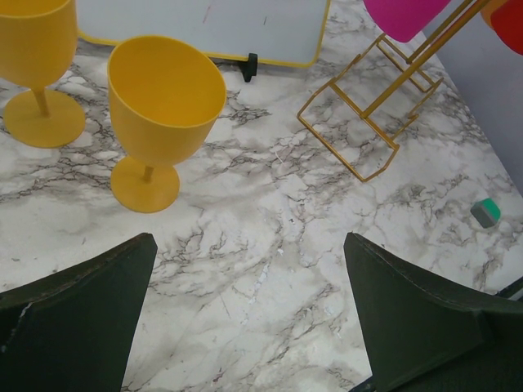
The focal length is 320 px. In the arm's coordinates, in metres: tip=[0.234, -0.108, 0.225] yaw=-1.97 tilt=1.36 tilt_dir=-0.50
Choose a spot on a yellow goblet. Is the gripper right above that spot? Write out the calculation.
Yellow goblet: pixel (167, 93)
Where the gripper would land: (172, 305)
Gap right in the picture ≈ -0.044 m
Gap up in the picture ≈ 0.158 m
Picture right, in the arm's axes = (cos(yaw), sin(yaw)) = (cos(-1.97), sin(-1.97)) = (-0.389, -0.921)
Picture up, in the arm's axes = (-sin(yaw), cos(yaw)) = (0.921, -0.389)
Move = gap right × picture right + gap up × picture up = -0.044 × (-0.389, -0.921) + 0.158 × (0.921, -0.389) = (0.163, -0.021) m
Goal = tip + move = (0.234, -0.108) + (0.163, -0.021) = (0.397, -0.129) m
Length of the move = √(0.163² + (-0.021)²) = 0.164 m
Lined up (within 0.02 m)? 0.164 ≥ 0.02, so no
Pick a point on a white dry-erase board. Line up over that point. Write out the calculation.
White dry-erase board: pixel (280, 30)
Where the gripper would land: (172, 305)
Gap right in the picture ≈ 0.097 m
Gap up in the picture ≈ 0.385 m
Picture right, in the arm's axes = (cos(yaw), sin(yaw)) = (cos(-1.97), sin(-1.97)) = (-0.389, -0.921)
Picture up, in the arm's axes = (-sin(yaw), cos(yaw)) = (0.921, -0.389)
Move = gap right × picture right + gap up × picture up = 0.097 × (-0.389, -0.921) + 0.385 × (0.921, -0.389) = (0.317, -0.239) m
Goal = tip + move = (0.234, -0.108) + (0.317, -0.239) = (0.551, -0.347) m
Length of the move = √(0.317² + (-0.239)²) = 0.397 m
Lined up before moving (within 0.02 m)? 0.397 ≥ 0.02, so no
